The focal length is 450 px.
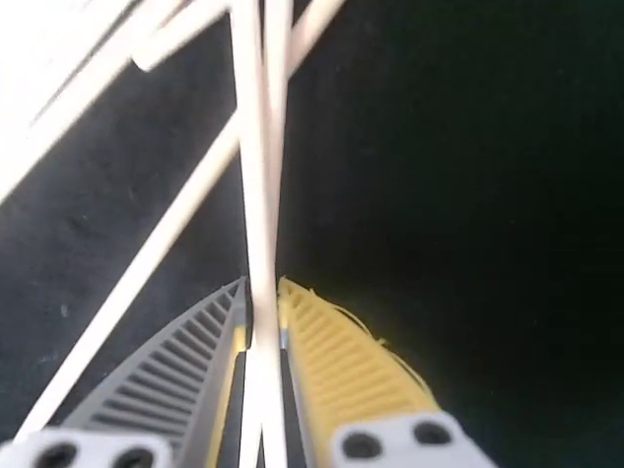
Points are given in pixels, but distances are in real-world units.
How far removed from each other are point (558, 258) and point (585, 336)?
0.024m

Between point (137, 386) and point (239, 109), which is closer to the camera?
point (137, 386)

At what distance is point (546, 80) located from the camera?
0.110 metres

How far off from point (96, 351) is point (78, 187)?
5.3 centimetres

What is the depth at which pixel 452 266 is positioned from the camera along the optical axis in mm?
124

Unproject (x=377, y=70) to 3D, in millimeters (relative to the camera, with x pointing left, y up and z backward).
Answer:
(-16, 41, -113)

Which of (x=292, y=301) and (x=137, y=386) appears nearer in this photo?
(x=137, y=386)

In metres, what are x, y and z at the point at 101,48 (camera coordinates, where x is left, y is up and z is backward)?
(0.056, 0.049, -0.116)

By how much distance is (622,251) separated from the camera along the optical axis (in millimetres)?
118

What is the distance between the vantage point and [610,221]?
117mm

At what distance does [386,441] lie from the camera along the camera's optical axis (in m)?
0.074

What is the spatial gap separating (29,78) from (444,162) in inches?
4.50

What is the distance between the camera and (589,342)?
4.96 inches

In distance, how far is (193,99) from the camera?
118 millimetres

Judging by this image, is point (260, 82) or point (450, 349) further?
point (450, 349)

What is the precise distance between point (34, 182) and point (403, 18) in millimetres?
111

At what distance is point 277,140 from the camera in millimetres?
114

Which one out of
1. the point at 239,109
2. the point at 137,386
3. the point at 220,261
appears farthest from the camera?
the point at 220,261

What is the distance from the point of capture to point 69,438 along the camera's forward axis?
70 millimetres

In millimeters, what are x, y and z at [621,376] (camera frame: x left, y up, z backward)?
(-86, -40, -128)

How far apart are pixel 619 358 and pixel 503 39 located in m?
0.092

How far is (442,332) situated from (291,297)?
0.045 m

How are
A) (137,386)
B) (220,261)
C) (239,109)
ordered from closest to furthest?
1. (137,386)
2. (239,109)
3. (220,261)
